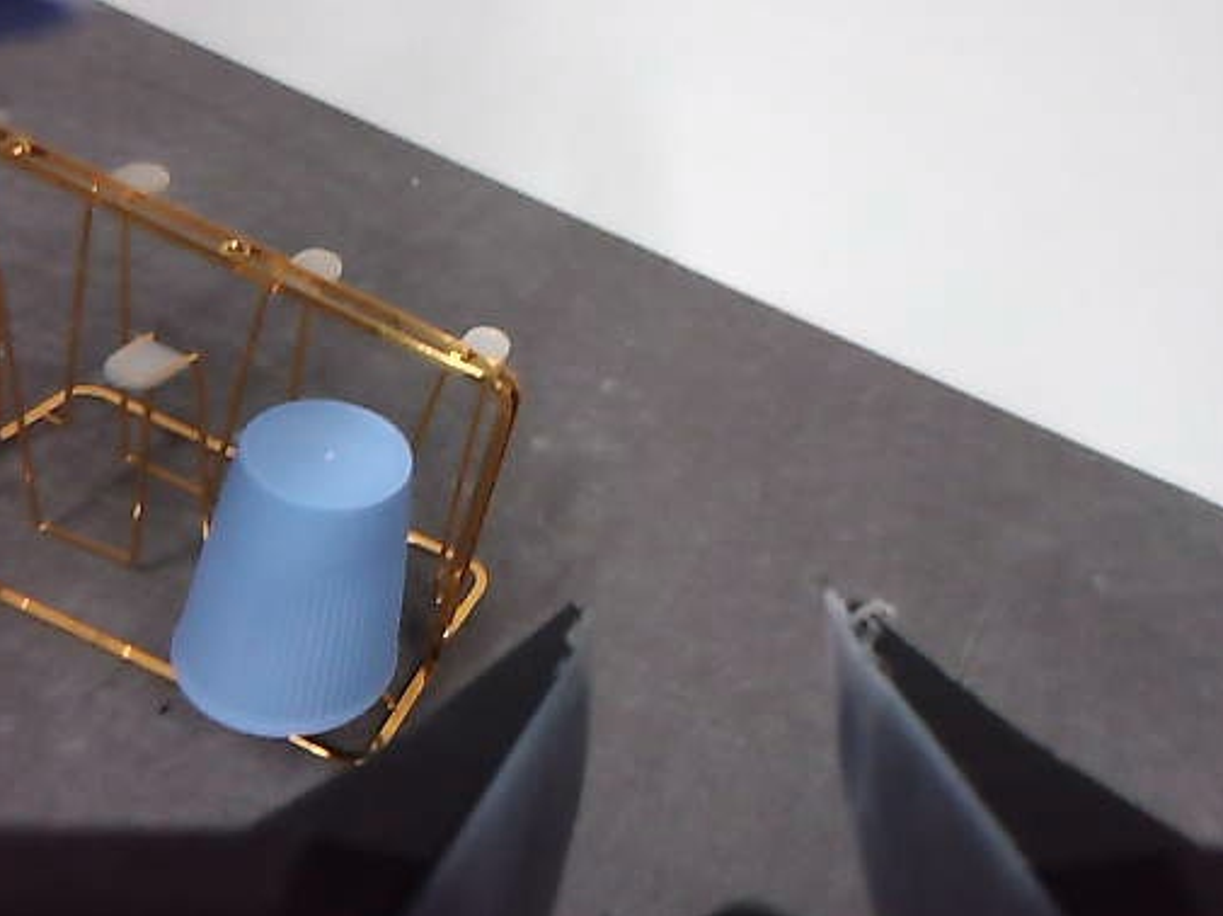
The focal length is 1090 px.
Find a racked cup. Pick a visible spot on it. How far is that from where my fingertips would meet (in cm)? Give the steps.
Where the fingertips would meet: pixel (730, 631), depth ≈ 13.4 cm
Racked cup: pixel (301, 573), depth ≈ 36.3 cm
Ahead = object depth - fingertip depth = 36.3 - 13.4 = 22.9 cm
Right of the fingertips ≈ -14.2 cm
Down from the fingertips ≈ 2.5 cm
Total distance = √(ahead² + right² + down²) = √(22.9² + (-14.2)² + 2.5²) = 27.1 cm
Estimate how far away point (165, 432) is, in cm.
54.1
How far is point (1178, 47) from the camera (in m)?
0.702
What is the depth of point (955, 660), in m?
0.630
